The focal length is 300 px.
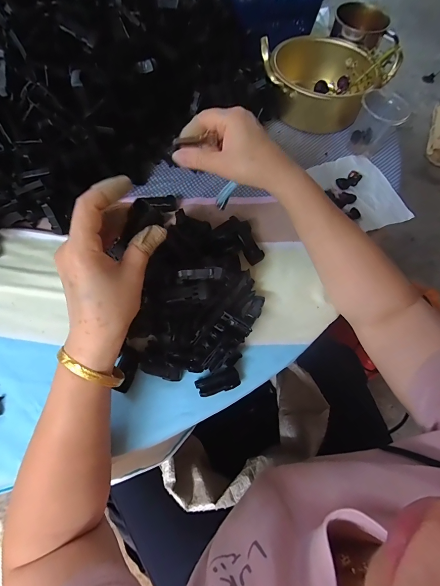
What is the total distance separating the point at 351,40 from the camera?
53.0 cm

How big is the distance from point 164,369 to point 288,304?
17.0 cm

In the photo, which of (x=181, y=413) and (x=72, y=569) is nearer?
(x=72, y=569)

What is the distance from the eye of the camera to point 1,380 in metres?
0.327

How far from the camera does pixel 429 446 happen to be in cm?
25.0

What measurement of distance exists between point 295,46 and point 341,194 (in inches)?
10.84

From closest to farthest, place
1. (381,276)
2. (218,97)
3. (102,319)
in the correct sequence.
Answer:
(102,319) → (381,276) → (218,97)

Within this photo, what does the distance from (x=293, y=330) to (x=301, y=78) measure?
0.476 m

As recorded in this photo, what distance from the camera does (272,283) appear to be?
0.388m

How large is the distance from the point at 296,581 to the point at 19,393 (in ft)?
1.001

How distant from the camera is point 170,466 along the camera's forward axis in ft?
1.584

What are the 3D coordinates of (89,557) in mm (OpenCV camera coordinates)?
(-107, 217, 248)

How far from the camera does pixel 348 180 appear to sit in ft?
1.520

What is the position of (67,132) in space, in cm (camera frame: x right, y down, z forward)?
(-17.0, -17.9, 33.7)

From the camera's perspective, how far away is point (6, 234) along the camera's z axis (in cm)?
40.1

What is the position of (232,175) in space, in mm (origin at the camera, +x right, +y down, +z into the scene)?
(13, -120, 308)

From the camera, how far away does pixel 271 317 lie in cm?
37.6

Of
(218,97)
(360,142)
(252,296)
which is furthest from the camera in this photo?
(360,142)

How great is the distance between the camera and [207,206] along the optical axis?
1.423ft

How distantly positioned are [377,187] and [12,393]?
1.824 ft

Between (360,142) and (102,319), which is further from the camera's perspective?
(360,142)

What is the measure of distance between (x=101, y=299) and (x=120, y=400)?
0.489 ft

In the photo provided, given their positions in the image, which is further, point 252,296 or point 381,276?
point 252,296
